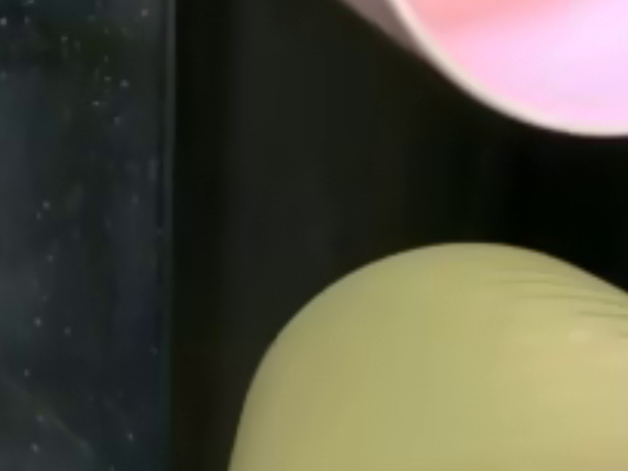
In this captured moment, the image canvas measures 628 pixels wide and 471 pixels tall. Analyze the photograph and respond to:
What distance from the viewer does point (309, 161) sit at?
21.6 centimetres

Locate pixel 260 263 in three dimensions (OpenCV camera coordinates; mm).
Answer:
(-12, 6, 219)

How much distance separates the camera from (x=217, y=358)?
0.730 ft

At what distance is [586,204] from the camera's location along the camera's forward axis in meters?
0.240

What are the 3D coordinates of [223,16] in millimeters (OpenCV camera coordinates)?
(-19, -43, 201)

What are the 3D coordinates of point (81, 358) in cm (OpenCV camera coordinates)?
(-5.1, 2.7, 21.2)

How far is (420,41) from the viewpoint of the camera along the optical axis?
0.122m

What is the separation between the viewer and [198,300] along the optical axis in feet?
0.712

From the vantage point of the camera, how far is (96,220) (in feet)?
0.671

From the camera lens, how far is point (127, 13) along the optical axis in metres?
0.195

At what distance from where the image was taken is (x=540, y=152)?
0.233m

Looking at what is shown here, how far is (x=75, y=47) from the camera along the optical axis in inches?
7.63
